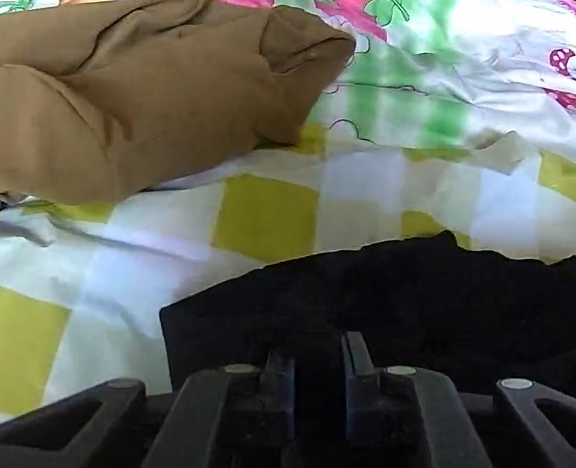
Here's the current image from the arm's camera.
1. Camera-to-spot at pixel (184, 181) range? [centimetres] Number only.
29.3
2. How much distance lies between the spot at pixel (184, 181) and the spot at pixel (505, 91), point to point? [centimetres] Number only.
29.4
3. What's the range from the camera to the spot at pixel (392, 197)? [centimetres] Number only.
32.1
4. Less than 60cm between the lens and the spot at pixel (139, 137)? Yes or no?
Yes.
